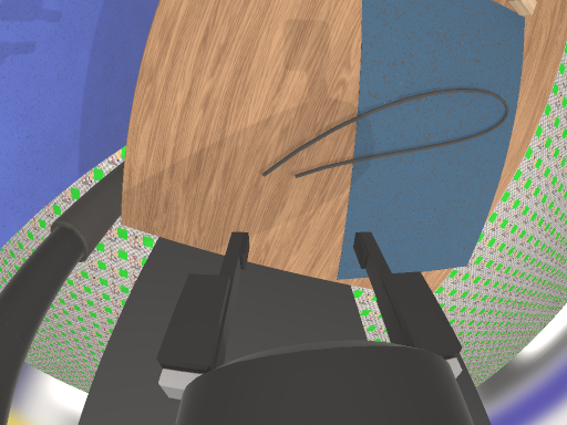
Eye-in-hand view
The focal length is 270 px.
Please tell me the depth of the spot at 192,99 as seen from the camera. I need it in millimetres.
295 millimetres
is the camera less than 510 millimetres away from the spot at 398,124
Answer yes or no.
yes
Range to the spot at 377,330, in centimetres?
182.6 centimetres
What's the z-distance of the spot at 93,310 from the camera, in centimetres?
164.3 centimetres
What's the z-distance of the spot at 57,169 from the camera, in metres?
0.355 metres
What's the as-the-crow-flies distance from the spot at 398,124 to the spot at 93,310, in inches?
88.6 inches
